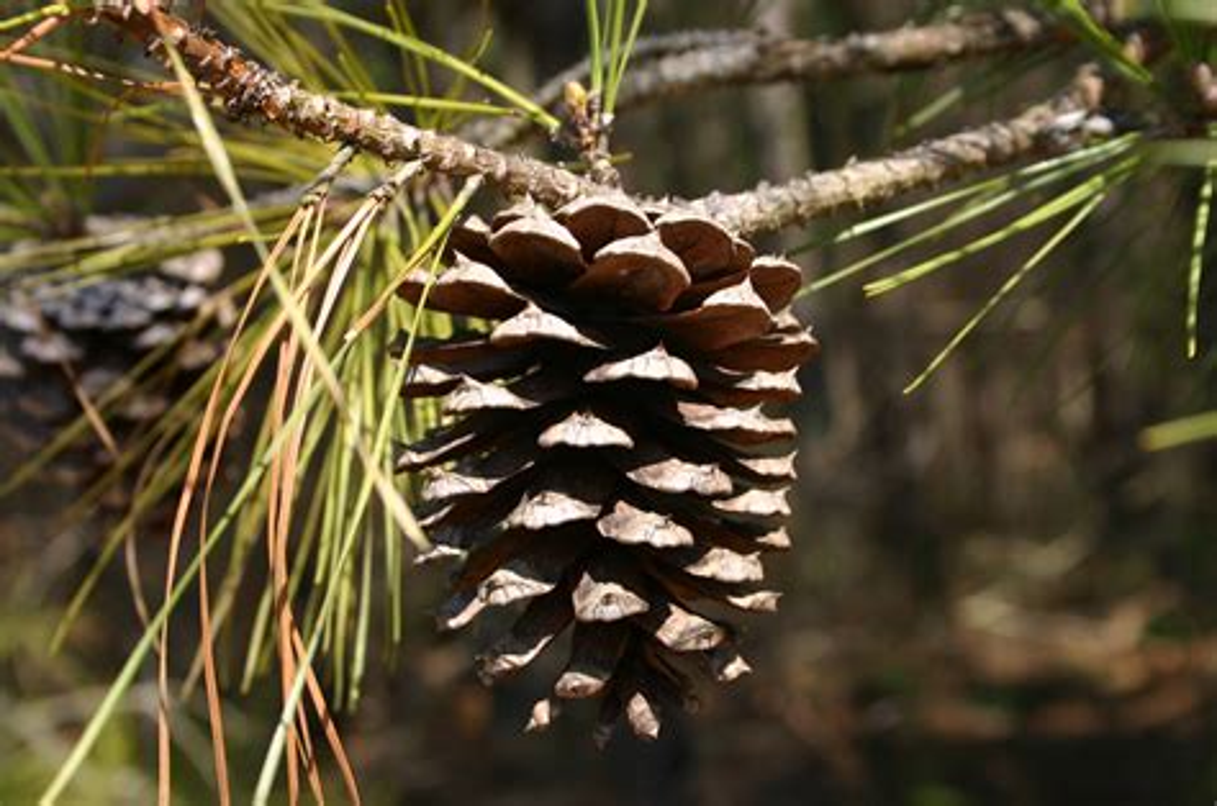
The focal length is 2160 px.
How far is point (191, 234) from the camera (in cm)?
51.6
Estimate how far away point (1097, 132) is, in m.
0.47
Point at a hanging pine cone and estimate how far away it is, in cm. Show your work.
Position in the image: (609, 445)
Opposite edges: (599, 198), (604, 737)
Size in the image = sqrt((604 - 599)**2 + (737 - 198)**2) = 539 px
Real size ~ 10.2 cm
Depth = focal length * real size / size in the image = 2160 * 10.2 / 539 = 40.9 cm
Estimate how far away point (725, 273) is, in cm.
40.9
